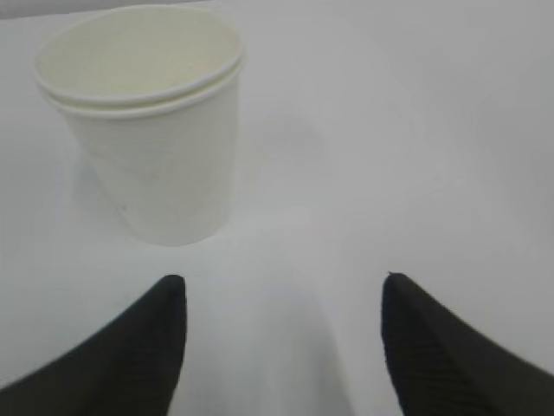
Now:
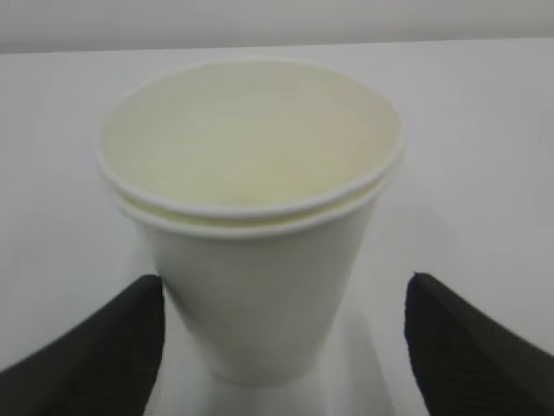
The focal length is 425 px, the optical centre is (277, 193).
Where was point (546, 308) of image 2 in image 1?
[384, 172]
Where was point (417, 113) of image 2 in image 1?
[307, 48]
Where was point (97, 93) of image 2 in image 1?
[25, 53]
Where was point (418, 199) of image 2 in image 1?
[302, 113]
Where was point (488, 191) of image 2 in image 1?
[355, 102]
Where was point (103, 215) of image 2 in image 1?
[47, 147]
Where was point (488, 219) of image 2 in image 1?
[352, 121]
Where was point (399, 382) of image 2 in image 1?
[280, 227]
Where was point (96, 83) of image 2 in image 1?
[23, 45]
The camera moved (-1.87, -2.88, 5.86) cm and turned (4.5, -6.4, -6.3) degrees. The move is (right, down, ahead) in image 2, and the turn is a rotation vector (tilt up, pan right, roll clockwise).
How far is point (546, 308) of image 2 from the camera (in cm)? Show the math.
In image 1: (384, 172)
Lens distortion: small
With the camera's turn undone = (384, 172) rotated by (-4.5, 6.4, 6.3) degrees = (436, 220)
Shift in x = 436 - 546 = -110 px
Pixels from centre = 436 - 277 = 159 px
Depth = (focal length · move right - pixels from centre · move ahead) / shift = (425 · (-1.87) - 159 · 5.86) / (-110) = (-794.75 - 931.74) / (-110) = -1726.49 / (-110) = 15.7 cm
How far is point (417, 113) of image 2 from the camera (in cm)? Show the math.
In image 1: (307, 48)
Lens distortion: small
With the camera's turn undone = (307, 48) rotated by (-4.5, 6.4, 6.3) degrees = (368, 89)
Shift in x = 368 - 417 = -49 px
Pixels from centre = 368 - 277 = 91 px
Depth = (focal length · move right - pixels from centre · move ahead) / shift = (425 · (-1.87) - 91 · 5.86) / (-49) = (-794.75 - 533.26) / (-49) = -1328.01 / (-49) = 27.1 cm
